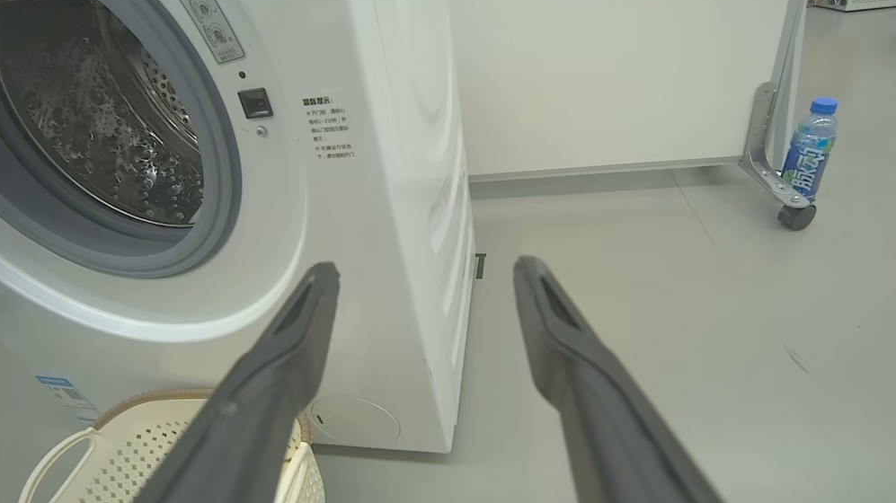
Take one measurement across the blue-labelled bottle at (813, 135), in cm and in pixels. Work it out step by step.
Real size ≈ 16.3 cm
Endpoints: (795, 189), (827, 98)
Size in pixels = √((827 - 795)² + (189 - 98)²) = 96 px
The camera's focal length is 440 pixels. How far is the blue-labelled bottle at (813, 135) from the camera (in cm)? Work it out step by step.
Distance from the camera = focal length × real size / size in pixels = 440 × 16.3 / 96 = 74.7 cm
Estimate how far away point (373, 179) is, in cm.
32.7
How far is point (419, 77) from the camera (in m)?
0.409
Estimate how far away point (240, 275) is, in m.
0.436
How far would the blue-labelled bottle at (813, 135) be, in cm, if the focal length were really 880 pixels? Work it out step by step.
Distance from the camera = focal length × real size / size in pixels = 880 × 16.3 / 96 = 149.4 cm
